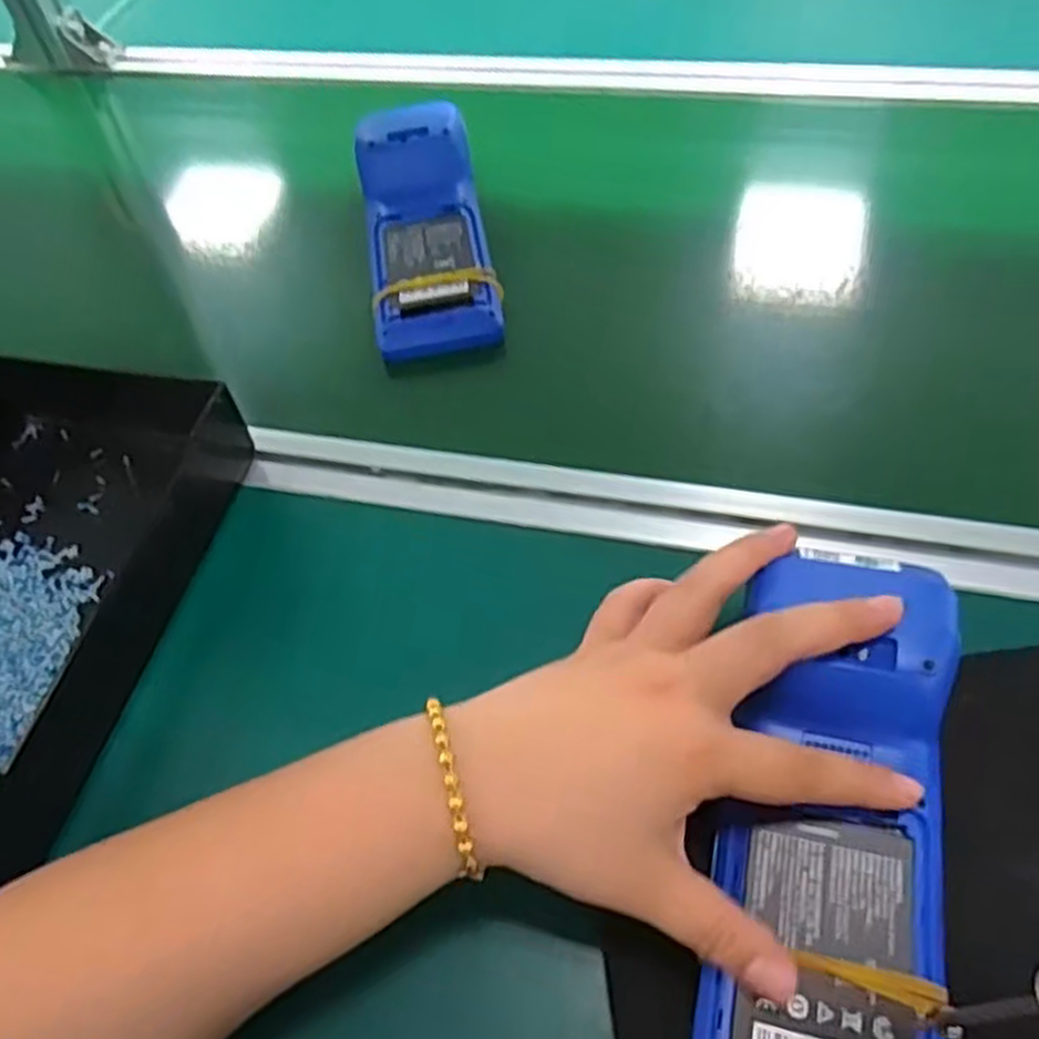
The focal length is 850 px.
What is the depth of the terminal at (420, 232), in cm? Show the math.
Opposite edges: (403, 106), (445, 356)
Physical span ≈ 17.3 cm
Span in pixels = √((445 - 403)² + (356 - 106)²) = 254 px
Depth = focal length × physical span / span in pixels = 850 × 17.3 / 254 = 57.9 cm
